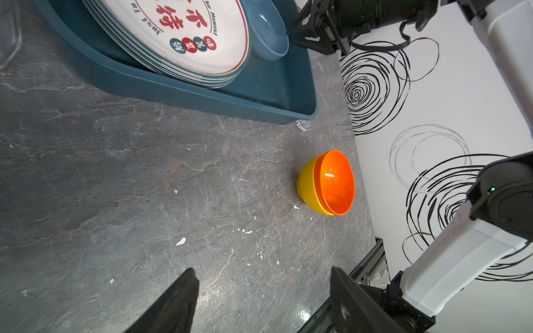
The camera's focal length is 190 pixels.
(1) Find the gripper displacement, left-right and up-down in the camera view, that aligns it with the blue bowl seen at (265, 50). [metres] Round it. Tell me briefly.
Solution: Approximately 0.01 meters right and 0.12 meters up.
(2) Which way, up or down in the wrist camera picture, should the jaws move so they point straight at the dark teal plastic bin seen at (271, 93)? Tell me briefly.
Solution: Should be up.
(3) How far does the hand need to go straight ahead to be even with the top plate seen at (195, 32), in metres? Round it. Tell me briefly.
Solution: 0.23 meters from the fingertips.
(4) I need to center on the top plate. Shift left or right? Tell me briefly.
Solution: Left, as far as I can tell.
(5) The yellow bowl seen at (306, 189) - right of the hand or not?
Solution: Yes.
(6) Is the orange bowl seen at (334, 174) less than 0.7 meters from the gripper's fingertips?
Solution: Yes.
(7) So is the dark teal plastic bin left of the fingers, or right of them? Answer in a sentence.
Solution: For the dark teal plastic bin, it's right.
(8) The yellow bowl seen at (306, 189) — how far ahead of the fingertips along the approach axis, in metres? Round it. Tell me briefly.
Solution: Around 0.23 meters forward.
